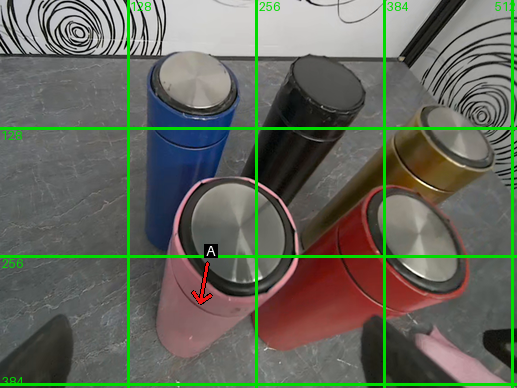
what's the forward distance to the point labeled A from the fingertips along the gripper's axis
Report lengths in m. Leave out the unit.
0.039
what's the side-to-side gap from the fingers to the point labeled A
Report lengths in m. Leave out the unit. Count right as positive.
-0.009
